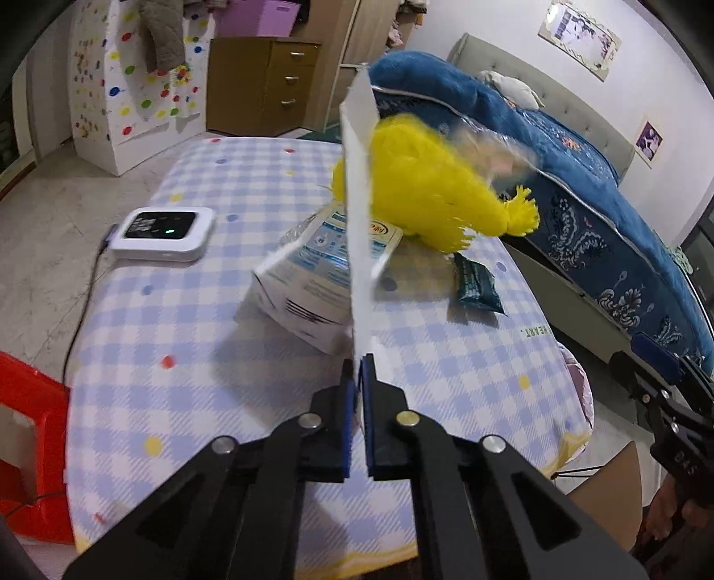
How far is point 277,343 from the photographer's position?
173mm

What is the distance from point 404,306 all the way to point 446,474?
0.552 feet

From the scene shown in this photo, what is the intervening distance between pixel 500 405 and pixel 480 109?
529mm

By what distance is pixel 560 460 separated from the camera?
161mm

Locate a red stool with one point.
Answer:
(27, 437)

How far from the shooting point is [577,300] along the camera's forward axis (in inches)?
24.23

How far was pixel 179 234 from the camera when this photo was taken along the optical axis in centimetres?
18.3

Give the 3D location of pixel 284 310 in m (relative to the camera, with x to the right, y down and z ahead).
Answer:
(-0.044, 0.006, 0.168)

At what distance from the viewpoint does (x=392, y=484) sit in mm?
135

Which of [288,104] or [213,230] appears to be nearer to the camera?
[213,230]

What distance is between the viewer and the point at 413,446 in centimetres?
6.9

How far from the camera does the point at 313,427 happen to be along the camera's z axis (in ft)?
0.244

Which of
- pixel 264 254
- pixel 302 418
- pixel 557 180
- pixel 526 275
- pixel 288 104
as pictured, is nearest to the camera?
pixel 302 418

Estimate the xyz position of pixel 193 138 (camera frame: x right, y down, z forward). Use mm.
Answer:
(-902, -904, 1134)

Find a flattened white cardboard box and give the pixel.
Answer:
(359, 214)

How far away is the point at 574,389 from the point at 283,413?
0.287 m

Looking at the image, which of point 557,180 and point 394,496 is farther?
point 557,180

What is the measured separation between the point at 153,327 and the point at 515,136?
0.629 meters

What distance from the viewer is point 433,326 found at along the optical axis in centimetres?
21.3
